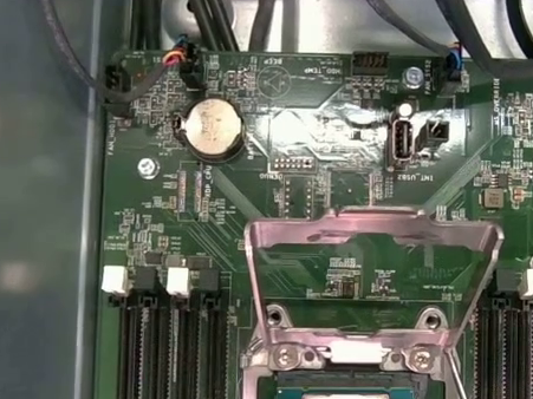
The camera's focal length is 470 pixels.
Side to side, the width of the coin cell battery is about 2.3 centimetres.
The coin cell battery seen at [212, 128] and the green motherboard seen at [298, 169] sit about 3.3 centimetres from each other.
